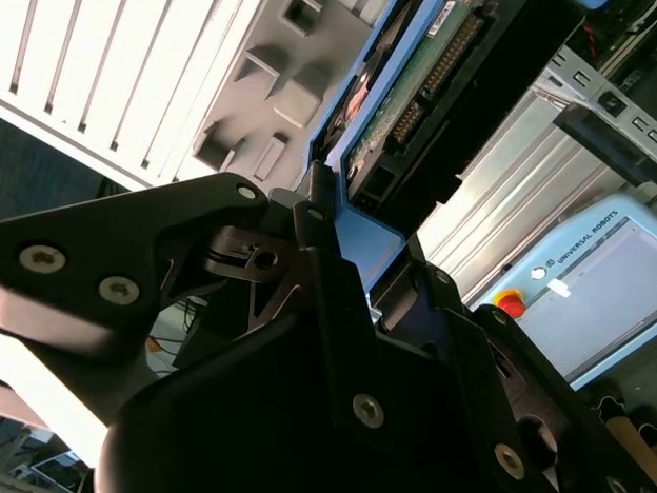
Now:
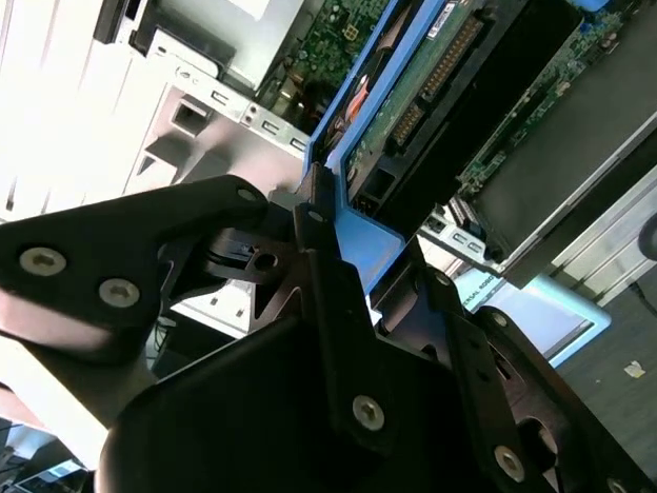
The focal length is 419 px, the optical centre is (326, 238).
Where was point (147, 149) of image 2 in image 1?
[248, 51]
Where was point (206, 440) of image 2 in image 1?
on the gripper
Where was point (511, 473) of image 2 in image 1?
on the gripper
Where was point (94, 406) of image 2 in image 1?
on the gripper
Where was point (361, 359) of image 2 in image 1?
on the gripper
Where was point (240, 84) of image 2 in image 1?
out of view
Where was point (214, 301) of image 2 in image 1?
hidden
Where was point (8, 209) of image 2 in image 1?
[80, 130]
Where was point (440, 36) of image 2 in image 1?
moved
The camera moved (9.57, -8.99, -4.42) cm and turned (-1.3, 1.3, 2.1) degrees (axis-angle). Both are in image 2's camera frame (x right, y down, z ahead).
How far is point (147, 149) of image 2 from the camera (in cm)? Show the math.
Match in image 1: (248, 51)
Lens distortion: small
Corrected for the turn = (248, 51) rotated by (1.3, -1.3, -2.1) degrees = (230, 42)
Shift in y = 42 − 149 = -107 px
Pixels from centre = 42 − 238 = -196 px
Depth = (focal length × move down − pixels from centre × move ahead) / shift = (419 × (-8.99) − (-196) × (-4.42)) / (-107) = (-3766.81 − 866.32) / (-107) = -4633.13 / (-107) = 43.3 cm
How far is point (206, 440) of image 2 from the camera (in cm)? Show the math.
Match in image 1: it moves with the camera, so can't triangulate
Depth ≈ 5.8 cm
